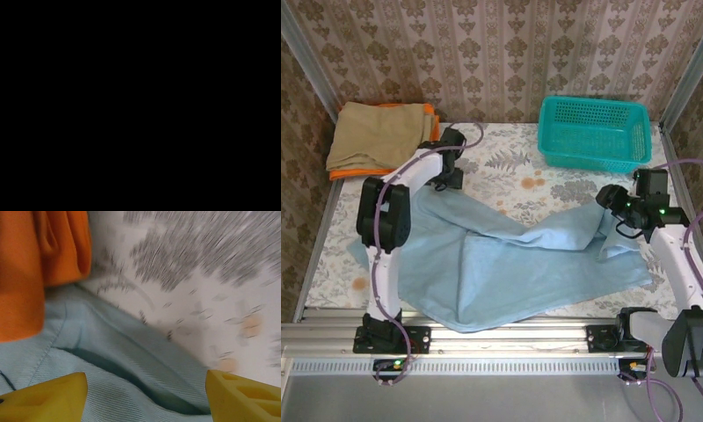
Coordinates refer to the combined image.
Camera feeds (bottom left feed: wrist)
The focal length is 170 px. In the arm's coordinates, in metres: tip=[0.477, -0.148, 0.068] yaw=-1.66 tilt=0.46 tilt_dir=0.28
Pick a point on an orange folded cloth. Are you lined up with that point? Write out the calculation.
Orange folded cloth: pixel (26, 268)
Going straight down, the gripper lands at: (153, 360)
Gap right in the picture ≈ -0.057 m
Gap up in the picture ≈ 0.060 m
Picture right, in the arm's axes = (cos(yaw), sin(yaw)) = (cos(-1.66), sin(-1.66)) = (-0.089, -0.996)
Picture up, in the arm's axes = (-sin(yaw), cos(yaw)) = (0.996, -0.089)
Move = gap right * picture right + gap up * picture up = -0.057 * (-0.089, -0.996) + 0.060 * (0.996, -0.089) = (0.065, 0.051) m
New position = tip + move = (0.477, -0.148) + (0.065, 0.051) = (0.542, -0.097) m
Length of the move = sqrt(0.065^2 + 0.051^2) = 0.083 m
Lined up (within 0.02 m)? 0.083 >= 0.02, so no
